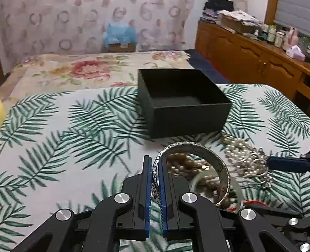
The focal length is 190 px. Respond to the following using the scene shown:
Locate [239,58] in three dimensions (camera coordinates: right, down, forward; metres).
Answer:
(0.814, -0.639, 1.592)

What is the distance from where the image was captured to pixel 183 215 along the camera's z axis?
7.1 centimetres

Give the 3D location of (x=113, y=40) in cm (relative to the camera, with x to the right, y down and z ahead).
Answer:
(-45.7, -91.7, 184.9)

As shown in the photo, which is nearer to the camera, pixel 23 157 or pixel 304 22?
pixel 23 157

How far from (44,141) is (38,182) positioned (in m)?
0.074

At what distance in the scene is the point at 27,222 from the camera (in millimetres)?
152

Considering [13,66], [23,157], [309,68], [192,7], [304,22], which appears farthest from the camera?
[192,7]

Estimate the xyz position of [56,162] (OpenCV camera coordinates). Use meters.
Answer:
(-0.131, 0.051, 0.223)

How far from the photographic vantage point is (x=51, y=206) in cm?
17.6

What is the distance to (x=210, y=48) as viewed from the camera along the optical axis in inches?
78.52

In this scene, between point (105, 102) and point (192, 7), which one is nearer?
point (105, 102)

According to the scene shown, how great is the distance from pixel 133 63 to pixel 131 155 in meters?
1.110

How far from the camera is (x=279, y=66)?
1192 mm

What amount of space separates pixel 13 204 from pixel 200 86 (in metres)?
0.371

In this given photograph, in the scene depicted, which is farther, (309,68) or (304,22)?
(304,22)

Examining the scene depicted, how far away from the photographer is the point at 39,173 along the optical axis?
20.6 centimetres

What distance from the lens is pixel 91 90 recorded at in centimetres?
36.3

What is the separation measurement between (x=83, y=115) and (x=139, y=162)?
5.34 inches

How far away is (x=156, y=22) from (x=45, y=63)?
138.3cm

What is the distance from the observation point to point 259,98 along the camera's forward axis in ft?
1.358

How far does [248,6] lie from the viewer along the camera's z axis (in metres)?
1.690

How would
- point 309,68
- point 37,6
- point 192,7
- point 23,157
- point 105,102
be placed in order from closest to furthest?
point 23,157 < point 105,102 < point 309,68 < point 37,6 < point 192,7

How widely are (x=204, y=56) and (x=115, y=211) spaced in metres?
2.328
